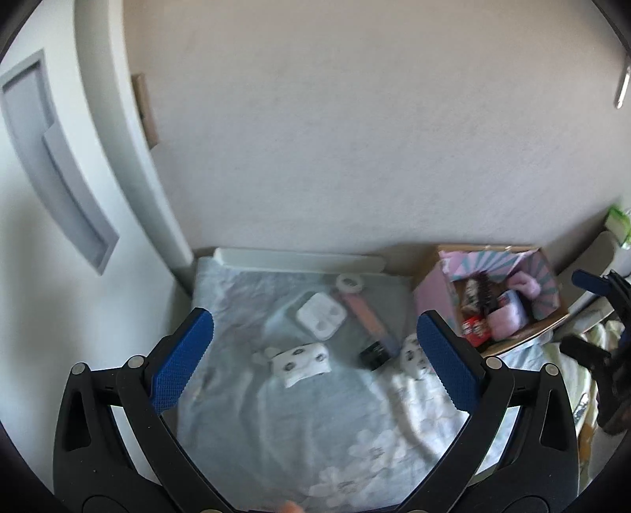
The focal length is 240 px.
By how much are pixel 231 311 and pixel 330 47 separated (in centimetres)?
35.8

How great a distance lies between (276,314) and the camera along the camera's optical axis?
1.181 feet

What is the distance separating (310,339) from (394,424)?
18.2cm

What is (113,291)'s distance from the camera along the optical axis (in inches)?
8.15

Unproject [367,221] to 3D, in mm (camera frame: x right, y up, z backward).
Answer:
(71, 44, -314)

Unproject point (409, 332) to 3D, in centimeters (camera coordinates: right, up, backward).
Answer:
(15.4, -12.6, -35.5)

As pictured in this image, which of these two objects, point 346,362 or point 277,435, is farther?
point 346,362

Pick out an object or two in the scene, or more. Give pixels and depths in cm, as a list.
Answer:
- pale blue floral cloth (276, 426): 26.3 cm

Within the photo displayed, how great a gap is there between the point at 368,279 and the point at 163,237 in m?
0.327

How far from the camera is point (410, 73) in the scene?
6.22 inches

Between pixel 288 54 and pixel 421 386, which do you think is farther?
pixel 421 386

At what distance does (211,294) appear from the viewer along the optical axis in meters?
0.351

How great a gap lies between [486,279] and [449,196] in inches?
8.91

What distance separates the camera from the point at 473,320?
0.351 meters

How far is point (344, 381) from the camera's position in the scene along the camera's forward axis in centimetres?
30.7

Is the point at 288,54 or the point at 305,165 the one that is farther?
the point at 305,165

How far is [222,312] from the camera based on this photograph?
13.67 inches

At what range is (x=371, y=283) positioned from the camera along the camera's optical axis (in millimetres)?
399
